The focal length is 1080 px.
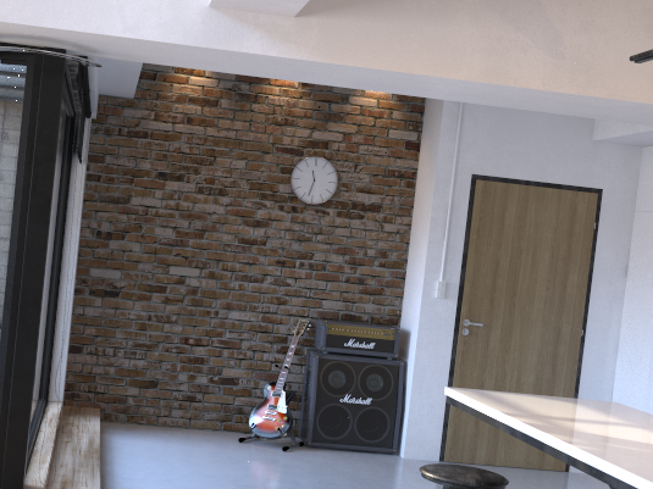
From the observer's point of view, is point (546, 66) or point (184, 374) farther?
point (184, 374)

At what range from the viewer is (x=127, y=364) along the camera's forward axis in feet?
26.3

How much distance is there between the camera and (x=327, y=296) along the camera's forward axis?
8318 mm

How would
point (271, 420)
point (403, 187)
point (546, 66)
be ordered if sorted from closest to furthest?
point (546, 66) < point (271, 420) < point (403, 187)

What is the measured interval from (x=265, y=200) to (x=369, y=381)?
5.13ft

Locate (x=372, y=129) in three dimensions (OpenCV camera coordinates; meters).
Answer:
(0.35, -0.87, 8.37)

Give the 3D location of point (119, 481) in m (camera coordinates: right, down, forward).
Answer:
(-1.20, 1.38, 6.17)

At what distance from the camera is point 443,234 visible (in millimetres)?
8017

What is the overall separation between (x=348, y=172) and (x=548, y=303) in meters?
1.78

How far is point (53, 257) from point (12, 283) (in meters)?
1.87

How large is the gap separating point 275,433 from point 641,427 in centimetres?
385

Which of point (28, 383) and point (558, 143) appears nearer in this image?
point (28, 383)

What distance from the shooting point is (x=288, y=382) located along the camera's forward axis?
27.1ft

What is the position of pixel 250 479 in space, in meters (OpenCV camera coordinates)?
(-0.47, 1.46, 6.64)

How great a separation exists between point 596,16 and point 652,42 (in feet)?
0.92

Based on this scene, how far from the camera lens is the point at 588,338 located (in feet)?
27.1

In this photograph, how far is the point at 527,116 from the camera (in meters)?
8.14

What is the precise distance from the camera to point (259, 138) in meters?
8.19

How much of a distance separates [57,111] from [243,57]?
0.91 meters

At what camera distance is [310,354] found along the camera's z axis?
26.6ft

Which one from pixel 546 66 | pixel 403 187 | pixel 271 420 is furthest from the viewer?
pixel 403 187

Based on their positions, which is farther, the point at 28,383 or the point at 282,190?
the point at 282,190

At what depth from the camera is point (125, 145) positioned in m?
7.98
